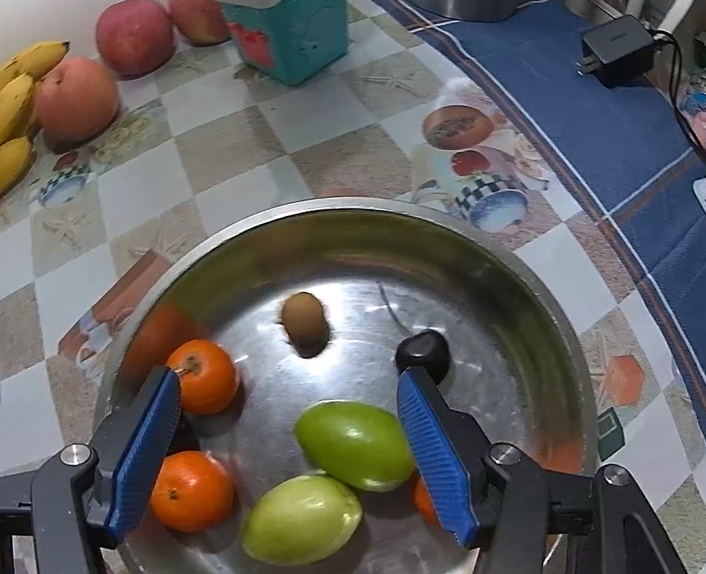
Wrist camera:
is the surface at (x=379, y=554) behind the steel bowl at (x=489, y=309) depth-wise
no
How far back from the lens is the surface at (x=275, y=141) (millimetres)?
Roughly 261 millimetres from the viewpoint.
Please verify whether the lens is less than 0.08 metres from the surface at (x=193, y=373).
no
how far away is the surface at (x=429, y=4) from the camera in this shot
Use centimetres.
Somewhere near 31.9 centimetres.
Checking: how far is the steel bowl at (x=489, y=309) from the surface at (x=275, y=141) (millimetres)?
Best guess: 173 millimetres.
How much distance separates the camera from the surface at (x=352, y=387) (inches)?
It's about 8.0 inches away.
